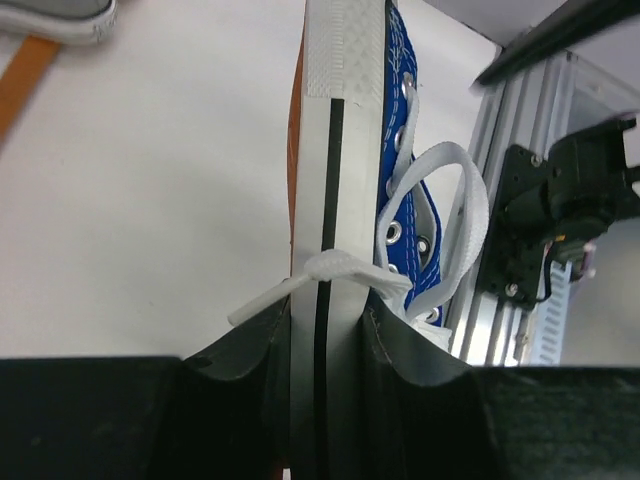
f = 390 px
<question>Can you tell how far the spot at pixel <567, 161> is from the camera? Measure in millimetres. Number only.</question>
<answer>341</answer>
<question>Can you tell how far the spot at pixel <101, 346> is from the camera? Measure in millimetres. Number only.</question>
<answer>302</answer>
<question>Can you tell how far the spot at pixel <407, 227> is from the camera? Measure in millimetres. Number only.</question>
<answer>147</answer>
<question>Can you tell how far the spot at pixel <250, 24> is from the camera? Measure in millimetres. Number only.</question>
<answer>423</answer>
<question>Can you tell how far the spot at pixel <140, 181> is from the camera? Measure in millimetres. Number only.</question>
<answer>344</answer>
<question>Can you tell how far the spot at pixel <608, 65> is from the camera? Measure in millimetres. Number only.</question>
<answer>567</answer>
